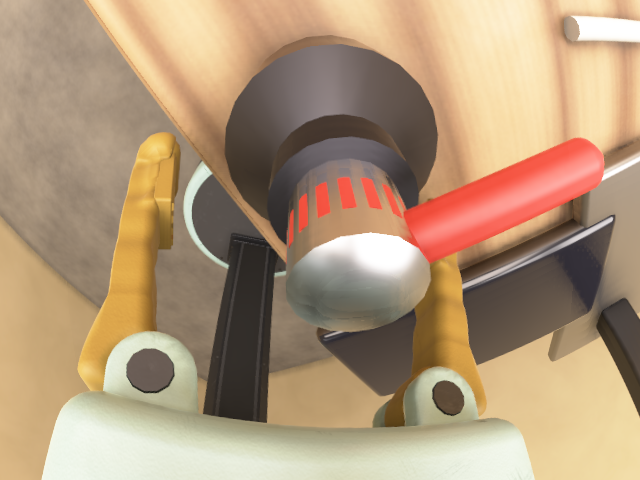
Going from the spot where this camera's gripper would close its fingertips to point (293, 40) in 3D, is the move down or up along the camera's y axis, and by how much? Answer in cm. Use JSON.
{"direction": "up", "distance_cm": 5.3}

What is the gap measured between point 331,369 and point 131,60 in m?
1.706

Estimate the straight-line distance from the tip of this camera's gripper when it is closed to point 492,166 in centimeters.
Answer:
9.5

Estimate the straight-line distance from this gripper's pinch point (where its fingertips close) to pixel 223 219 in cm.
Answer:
72.2

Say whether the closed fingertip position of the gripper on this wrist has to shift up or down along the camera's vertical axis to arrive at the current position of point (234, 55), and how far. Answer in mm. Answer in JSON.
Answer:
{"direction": "up", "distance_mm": 49}

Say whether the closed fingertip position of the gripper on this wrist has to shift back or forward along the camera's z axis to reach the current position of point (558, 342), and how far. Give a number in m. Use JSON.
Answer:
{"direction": "forward", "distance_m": 0.116}

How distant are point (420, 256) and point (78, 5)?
1064 millimetres

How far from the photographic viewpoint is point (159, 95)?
113 millimetres

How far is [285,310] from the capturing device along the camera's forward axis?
139.2 cm

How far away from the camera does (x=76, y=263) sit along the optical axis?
1.158 m

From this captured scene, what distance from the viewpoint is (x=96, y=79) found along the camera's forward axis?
0.701 meters

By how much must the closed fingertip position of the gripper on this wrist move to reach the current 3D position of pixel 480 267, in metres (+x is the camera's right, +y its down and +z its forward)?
(0.103, 0.036, 0.040)

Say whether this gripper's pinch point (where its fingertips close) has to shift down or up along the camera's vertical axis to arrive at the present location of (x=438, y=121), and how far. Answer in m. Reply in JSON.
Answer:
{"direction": "up", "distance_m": 0.031}

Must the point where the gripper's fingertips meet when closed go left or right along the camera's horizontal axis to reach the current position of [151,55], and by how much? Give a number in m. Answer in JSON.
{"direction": "left", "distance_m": 0.058}

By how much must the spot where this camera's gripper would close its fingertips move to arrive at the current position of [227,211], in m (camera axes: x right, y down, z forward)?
(-0.227, -0.052, 0.664)

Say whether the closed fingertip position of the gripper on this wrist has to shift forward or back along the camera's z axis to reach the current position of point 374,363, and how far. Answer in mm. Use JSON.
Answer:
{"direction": "forward", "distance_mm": 87}

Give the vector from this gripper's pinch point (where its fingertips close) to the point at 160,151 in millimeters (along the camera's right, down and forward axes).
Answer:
(-48, -11, -31)

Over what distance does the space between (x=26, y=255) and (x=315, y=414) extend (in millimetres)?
1603

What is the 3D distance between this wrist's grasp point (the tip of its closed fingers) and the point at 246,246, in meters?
0.727

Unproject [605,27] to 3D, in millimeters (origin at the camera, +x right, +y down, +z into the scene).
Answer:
(126, -94, 80)
